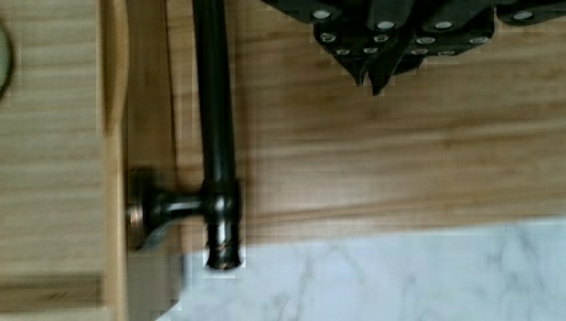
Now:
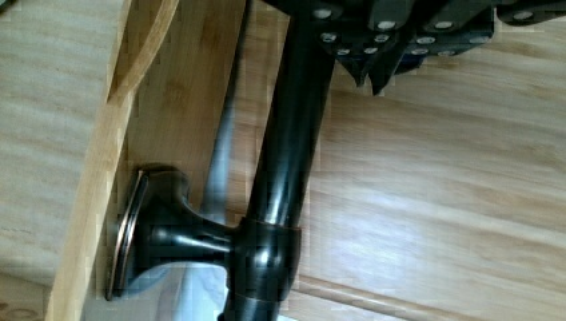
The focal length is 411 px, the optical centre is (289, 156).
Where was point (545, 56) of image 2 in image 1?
[287, 38]
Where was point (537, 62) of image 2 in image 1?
[283, 43]
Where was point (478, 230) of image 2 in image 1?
[280, 157]
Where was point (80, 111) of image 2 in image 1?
[1, 164]
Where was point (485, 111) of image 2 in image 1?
[262, 83]
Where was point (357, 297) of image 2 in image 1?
hidden
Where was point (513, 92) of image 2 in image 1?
[274, 66]
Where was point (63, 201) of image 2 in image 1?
[7, 226]
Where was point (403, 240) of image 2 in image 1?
hidden
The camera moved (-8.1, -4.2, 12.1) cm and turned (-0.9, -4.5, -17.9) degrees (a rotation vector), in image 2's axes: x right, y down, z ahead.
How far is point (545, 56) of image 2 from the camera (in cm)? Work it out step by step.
In image 1: (287, 38)
Lens distortion: small
With the camera's turn undone = (287, 38) rotated by (0.9, 4.5, 17.9) degrees = (357, 41)
Disparity in x = 357 - 545 = -188 px
Pixels from centre = 357 - 289 = 68 px
Depth = (focal length * move right - pixels from centre * move ahead) / disparity = (411 * (-8.1) - 68 * 12.1) / (-188) = (-3329.1 - 822.8) / (-188) = -4151.9 / (-188) = 22.1 cm
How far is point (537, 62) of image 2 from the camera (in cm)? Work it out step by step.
In image 1: (283, 43)
Lens distortion: small
With the camera's turn undone = (283, 43) rotated by (0.9, 4.5, 17.9) degrees = (351, 44)
Disparity in x = 351 - 537 = -186 px
Pixels from centre = 351 - 289 = 62 px
Depth = (focal length * move right - pixels from centre * move ahead) / disparity = (411 * (-8.1) - 62 * 12.1) / (-186) = (-3329.1 - 750.2) / (-186) = -4079.3 / (-186) = 21.9 cm
